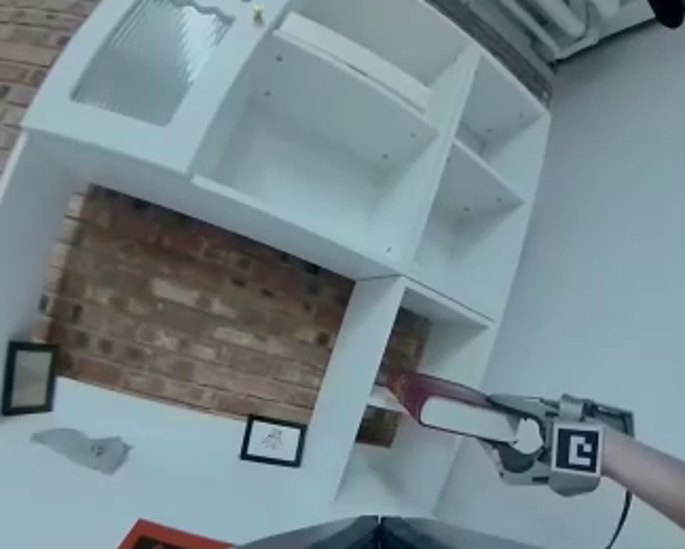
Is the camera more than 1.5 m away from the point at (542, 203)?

No

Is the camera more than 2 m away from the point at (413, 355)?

No

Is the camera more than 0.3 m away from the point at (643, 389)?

Yes

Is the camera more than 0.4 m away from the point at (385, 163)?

Yes

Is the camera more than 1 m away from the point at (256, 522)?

No

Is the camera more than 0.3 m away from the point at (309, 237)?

Yes

